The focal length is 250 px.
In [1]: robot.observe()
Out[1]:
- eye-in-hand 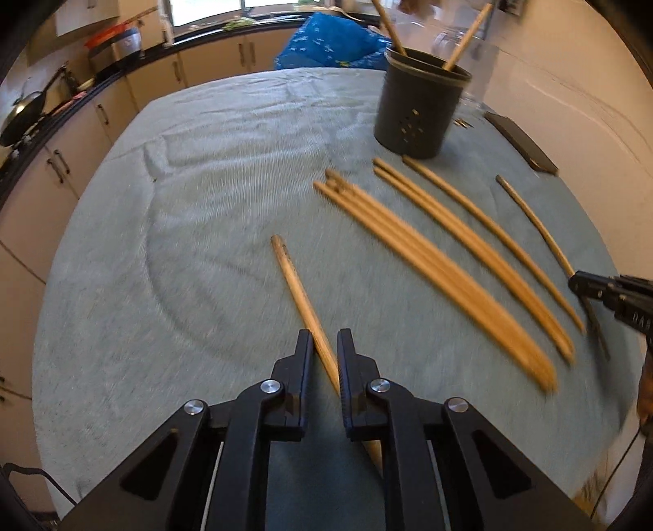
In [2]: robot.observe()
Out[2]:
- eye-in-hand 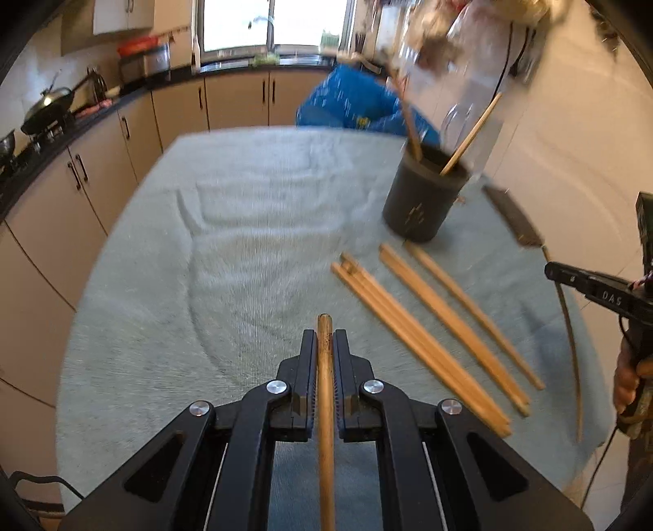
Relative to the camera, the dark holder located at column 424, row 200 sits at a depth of 24.0 cm.
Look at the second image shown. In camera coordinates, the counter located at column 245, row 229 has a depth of 26.8 cm.
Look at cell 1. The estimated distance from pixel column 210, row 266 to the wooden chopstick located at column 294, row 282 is 5.8 cm.
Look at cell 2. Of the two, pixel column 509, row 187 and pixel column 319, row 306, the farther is pixel column 509, row 187.
